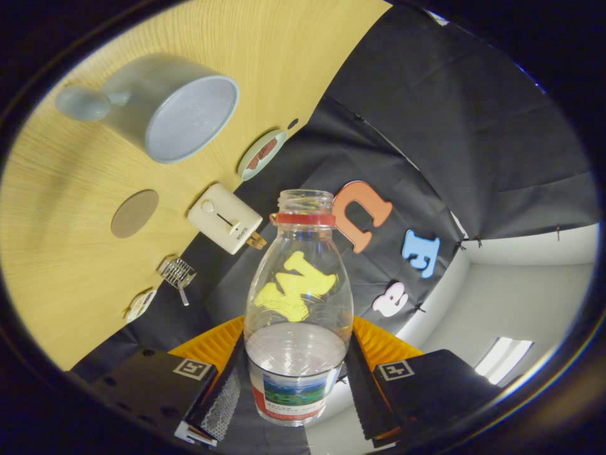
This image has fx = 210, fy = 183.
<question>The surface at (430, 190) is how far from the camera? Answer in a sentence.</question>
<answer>The camera's distance to the surface at (430, 190) comes out to 1093 millimetres.</answer>
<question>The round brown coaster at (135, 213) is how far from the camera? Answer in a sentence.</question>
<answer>The camera's distance to the round brown coaster at (135, 213) comes out to 266 millimetres.</answer>
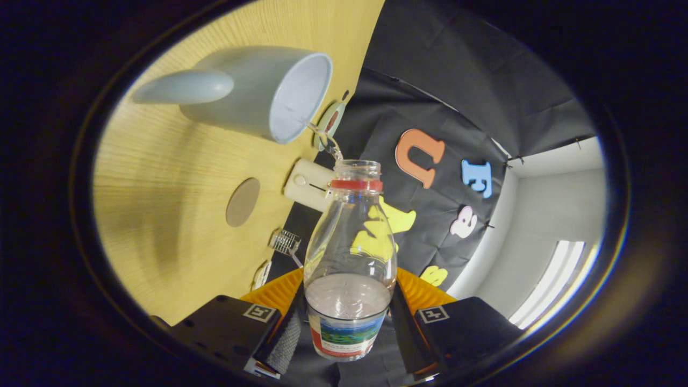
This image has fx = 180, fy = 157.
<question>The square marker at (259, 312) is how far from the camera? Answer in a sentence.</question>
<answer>The camera's distance to the square marker at (259, 312) comes out to 59 millimetres.</answer>
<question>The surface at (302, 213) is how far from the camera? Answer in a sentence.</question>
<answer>The camera's distance to the surface at (302, 213) comes out to 821 millimetres.</answer>
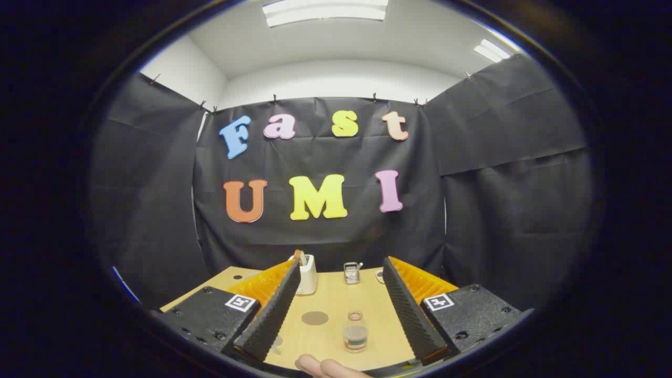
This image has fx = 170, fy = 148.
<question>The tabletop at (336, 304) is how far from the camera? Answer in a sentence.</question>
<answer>The camera's distance to the tabletop at (336, 304) comes out to 556 millimetres.</answer>
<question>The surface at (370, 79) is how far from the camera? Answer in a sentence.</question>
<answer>The camera's distance to the surface at (370, 79) comes out to 1249 millimetres.</answer>
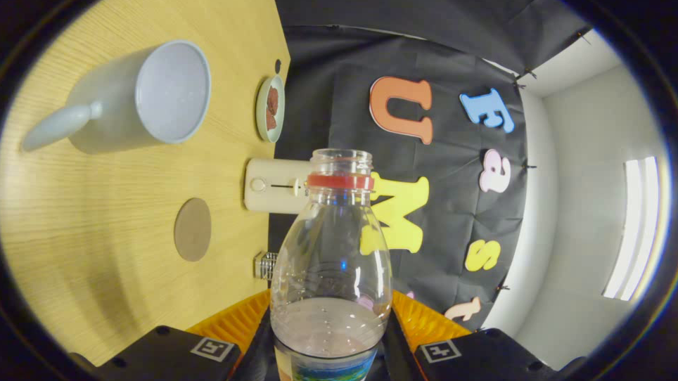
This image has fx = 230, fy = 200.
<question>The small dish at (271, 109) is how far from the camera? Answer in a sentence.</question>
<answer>The camera's distance to the small dish at (271, 109) comes out to 587 millimetres.</answer>
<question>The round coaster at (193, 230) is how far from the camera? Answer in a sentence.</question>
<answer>The camera's distance to the round coaster at (193, 230) comes out to 289 millimetres.</answer>
